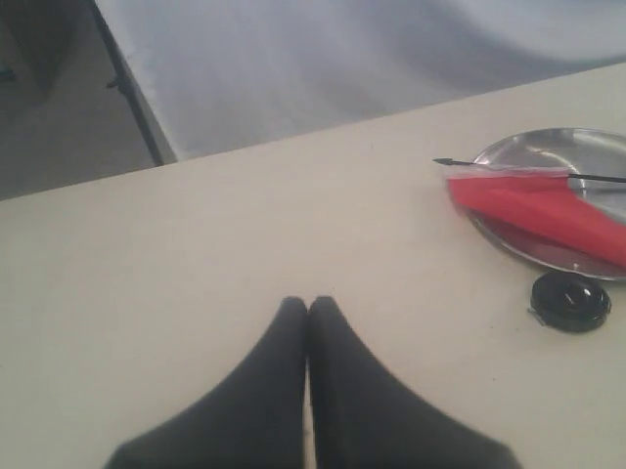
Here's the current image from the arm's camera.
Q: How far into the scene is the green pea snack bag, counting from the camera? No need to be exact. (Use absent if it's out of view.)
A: absent
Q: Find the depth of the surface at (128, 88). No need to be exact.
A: 105 centimetres
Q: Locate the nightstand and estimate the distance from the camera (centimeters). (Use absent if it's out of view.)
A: absent
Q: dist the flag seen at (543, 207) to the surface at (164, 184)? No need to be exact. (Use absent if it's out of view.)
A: 48 centimetres
